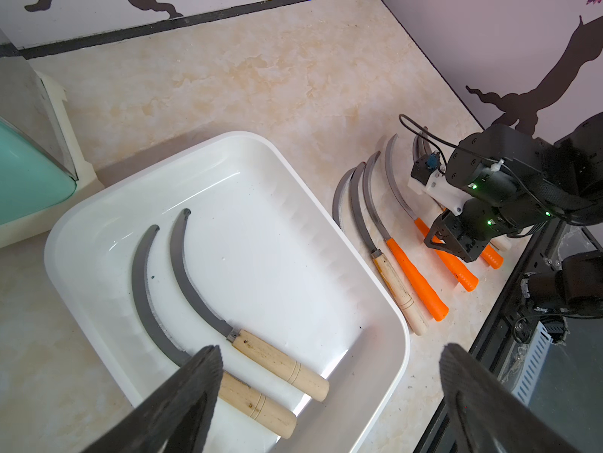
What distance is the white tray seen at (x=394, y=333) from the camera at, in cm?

31.9 cm

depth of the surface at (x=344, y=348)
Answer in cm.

35.4 cm

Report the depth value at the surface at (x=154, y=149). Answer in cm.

36.7 cm

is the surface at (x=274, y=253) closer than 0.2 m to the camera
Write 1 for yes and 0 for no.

0

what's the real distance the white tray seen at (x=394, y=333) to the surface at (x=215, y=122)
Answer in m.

0.386 m

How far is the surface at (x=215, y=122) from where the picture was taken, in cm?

40.3 cm

